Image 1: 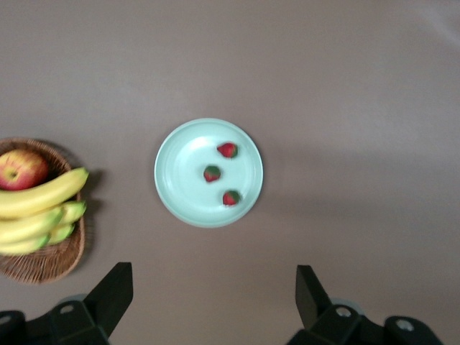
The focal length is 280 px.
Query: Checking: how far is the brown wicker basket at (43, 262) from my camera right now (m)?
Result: 0.550 m
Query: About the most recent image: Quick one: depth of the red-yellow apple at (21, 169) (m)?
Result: 0.460 m
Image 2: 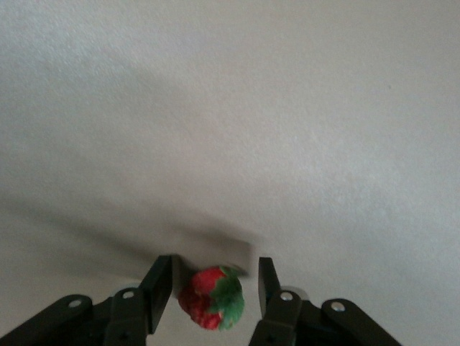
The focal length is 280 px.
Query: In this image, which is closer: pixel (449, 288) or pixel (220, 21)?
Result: Pixel (220, 21)
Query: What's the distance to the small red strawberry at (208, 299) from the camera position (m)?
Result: 0.140 m
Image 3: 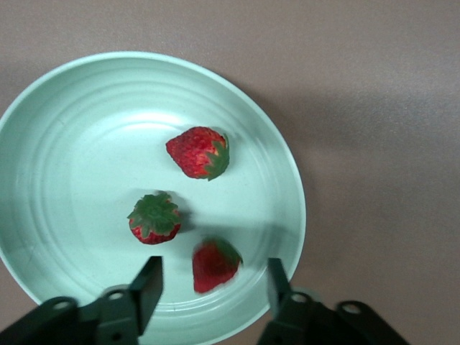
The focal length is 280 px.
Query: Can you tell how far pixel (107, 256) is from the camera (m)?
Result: 0.204 m
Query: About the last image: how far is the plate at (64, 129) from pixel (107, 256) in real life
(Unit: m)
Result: 0.094 m
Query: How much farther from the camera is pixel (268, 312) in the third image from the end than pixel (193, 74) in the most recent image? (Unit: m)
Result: 0.436 m
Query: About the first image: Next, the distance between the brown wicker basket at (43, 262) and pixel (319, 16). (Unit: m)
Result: 0.703 m
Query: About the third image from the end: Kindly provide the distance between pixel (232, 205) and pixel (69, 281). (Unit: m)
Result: 0.378 m
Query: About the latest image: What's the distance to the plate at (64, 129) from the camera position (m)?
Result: 0.175 m
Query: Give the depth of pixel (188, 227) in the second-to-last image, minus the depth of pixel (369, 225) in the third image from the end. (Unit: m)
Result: -0.400 m
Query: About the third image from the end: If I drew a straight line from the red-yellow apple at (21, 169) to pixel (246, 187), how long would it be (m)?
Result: 0.387 m
